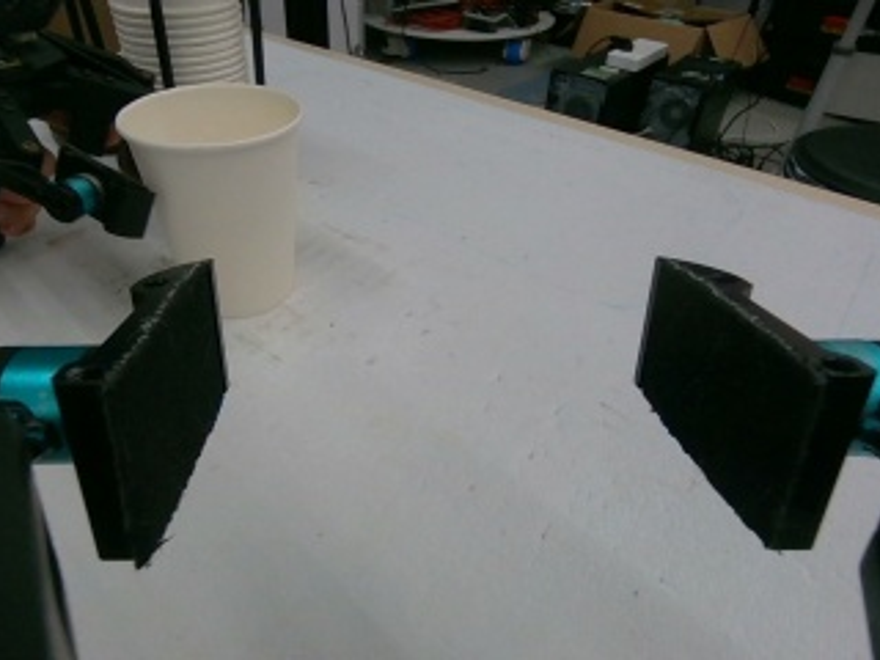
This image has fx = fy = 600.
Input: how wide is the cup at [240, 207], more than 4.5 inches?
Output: No
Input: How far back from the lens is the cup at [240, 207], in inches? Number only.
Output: 9.7
